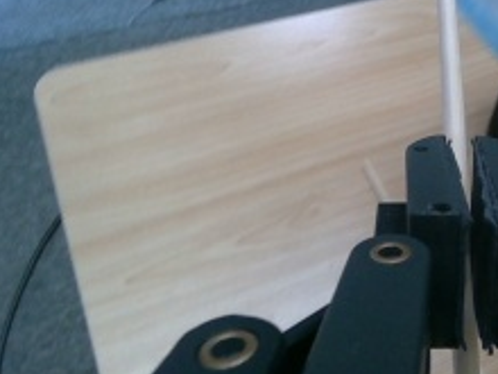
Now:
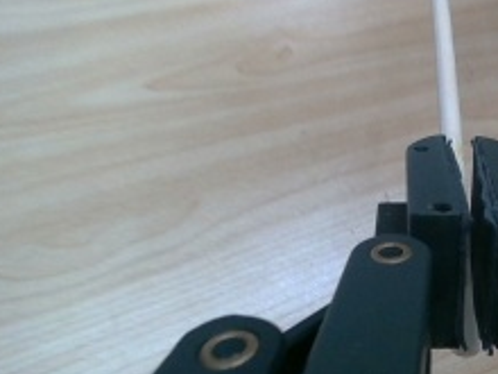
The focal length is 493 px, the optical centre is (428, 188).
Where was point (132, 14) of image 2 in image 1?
[225, 194]
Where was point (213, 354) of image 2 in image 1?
on the gripper
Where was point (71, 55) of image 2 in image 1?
[193, 226]
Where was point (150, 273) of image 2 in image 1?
hidden
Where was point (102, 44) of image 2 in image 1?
[210, 216]
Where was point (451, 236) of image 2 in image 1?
on the gripper
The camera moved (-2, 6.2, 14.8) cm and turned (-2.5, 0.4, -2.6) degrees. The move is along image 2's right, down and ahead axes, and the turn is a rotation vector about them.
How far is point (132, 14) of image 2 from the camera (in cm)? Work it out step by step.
Match in image 1: (225, 194)
Lens distortion: small
Without the rotation = (225, 194) rotated by (2.5, -0.4, 2.6) degrees = (221, 163)
Shift in y = 163 - 14 = 149 px
Pixels from centre = 163 - 188 = -25 px
Depth = (focal length * move down - pixels from centre * move ahead) / shift = (493 * 6.2 - (-25) * 14.8) / 149 = (3056.6 - (-370)) / 149 = 3426.6 / 149 = 23.0 cm
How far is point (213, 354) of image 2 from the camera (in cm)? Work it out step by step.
Match in image 1: it moves with the camera, so can't triangulate
Depth by eye ~ 6.0 cm
